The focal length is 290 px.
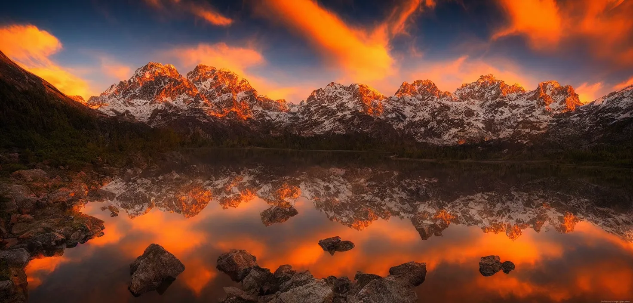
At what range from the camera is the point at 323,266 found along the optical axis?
53.6 ft

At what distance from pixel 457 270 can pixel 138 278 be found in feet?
53.0

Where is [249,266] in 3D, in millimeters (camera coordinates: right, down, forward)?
(-3500, 5998, 15383)

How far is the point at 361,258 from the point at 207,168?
197ft

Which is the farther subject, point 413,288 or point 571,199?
point 571,199

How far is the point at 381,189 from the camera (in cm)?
4716

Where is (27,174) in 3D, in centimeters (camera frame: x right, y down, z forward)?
(-3092, 251, 3147)

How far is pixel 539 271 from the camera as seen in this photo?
16.5 meters

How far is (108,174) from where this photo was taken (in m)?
46.8

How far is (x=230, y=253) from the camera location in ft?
53.1

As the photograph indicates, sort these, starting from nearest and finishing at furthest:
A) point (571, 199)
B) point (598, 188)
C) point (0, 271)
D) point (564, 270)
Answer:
point (0, 271), point (564, 270), point (571, 199), point (598, 188)

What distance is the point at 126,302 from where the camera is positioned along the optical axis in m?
12.2

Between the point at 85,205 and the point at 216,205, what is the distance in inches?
467

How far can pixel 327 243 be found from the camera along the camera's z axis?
19.2m

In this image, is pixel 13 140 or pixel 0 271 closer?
pixel 0 271

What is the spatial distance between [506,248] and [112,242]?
26153mm

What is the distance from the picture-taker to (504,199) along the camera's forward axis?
137 feet

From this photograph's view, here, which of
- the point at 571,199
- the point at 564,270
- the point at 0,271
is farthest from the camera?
the point at 571,199

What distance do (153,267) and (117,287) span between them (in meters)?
1.57

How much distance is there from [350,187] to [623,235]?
104ft

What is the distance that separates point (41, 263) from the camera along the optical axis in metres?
15.4

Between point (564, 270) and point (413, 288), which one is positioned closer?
point (413, 288)

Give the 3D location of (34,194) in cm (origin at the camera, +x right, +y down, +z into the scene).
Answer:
(-2546, 386, 2655)
